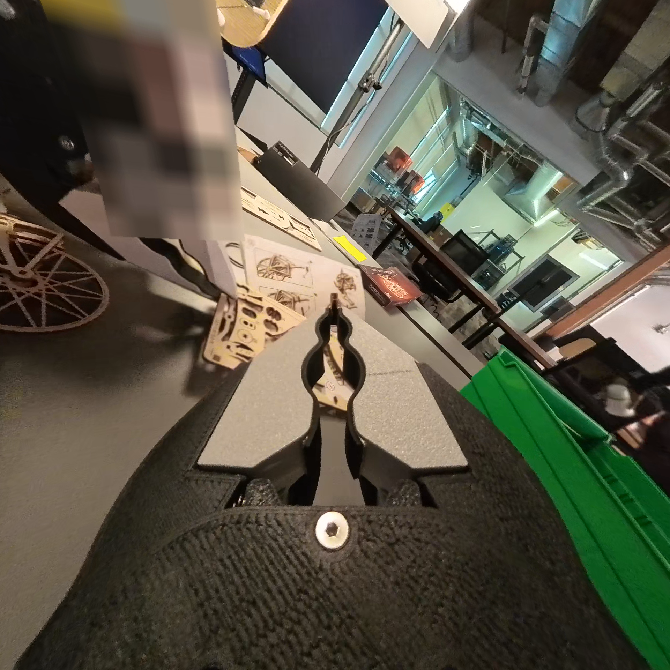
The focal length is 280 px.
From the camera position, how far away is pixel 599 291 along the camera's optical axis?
4.010 metres

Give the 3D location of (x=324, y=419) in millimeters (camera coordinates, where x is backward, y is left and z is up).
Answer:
(-211, 8, -64)

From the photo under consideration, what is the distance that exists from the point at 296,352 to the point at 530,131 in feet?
18.151

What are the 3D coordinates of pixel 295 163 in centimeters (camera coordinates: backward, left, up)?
(-70.4, 10.0, 42.9)

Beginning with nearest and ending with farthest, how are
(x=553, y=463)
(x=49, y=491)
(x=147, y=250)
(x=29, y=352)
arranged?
(x=49, y=491) < (x=29, y=352) < (x=147, y=250) < (x=553, y=463)

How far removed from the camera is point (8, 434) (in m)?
0.104

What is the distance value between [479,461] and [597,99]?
508.7 cm

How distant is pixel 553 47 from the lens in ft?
9.431

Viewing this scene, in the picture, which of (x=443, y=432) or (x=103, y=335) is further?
(x=103, y=335)

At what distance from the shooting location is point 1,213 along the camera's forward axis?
154mm

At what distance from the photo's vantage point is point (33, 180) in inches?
5.66

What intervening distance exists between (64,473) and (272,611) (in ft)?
0.375

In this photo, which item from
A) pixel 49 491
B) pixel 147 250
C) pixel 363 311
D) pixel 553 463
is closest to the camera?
pixel 49 491

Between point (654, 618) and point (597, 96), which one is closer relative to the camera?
point (654, 618)

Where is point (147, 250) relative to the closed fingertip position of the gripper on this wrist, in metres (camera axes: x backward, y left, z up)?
(-0.020, 0.115, 0.039)

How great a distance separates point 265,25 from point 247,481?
687mm

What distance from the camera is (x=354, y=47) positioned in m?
1.835

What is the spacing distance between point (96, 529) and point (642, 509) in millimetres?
468

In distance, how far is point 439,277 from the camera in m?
3.009

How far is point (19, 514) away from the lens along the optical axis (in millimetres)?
93

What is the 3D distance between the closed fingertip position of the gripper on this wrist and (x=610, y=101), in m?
4.901

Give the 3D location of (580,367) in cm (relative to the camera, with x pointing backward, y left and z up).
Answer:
(-165.1, -143.9, -19.4)

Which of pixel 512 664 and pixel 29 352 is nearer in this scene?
pixel 512 664

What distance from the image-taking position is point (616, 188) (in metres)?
3.671

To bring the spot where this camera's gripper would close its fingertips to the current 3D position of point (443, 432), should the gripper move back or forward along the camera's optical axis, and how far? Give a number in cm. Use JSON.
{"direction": "back", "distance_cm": 8.1}

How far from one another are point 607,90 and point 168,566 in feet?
15.779

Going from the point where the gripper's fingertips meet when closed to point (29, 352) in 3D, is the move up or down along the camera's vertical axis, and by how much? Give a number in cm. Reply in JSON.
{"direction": "down", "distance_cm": 2.1}
